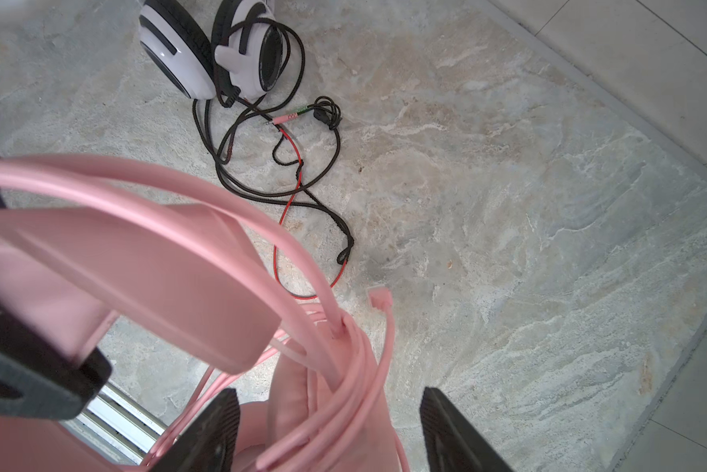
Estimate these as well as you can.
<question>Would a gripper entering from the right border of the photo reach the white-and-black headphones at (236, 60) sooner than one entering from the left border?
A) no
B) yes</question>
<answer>A) no</answer>
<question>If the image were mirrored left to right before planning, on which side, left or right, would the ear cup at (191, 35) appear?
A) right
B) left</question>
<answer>A) right</answer>
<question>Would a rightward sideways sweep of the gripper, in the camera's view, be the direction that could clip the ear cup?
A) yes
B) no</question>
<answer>B) no</answer>
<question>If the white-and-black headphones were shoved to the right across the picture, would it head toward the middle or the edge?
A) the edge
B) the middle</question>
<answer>B) the middle</answer>
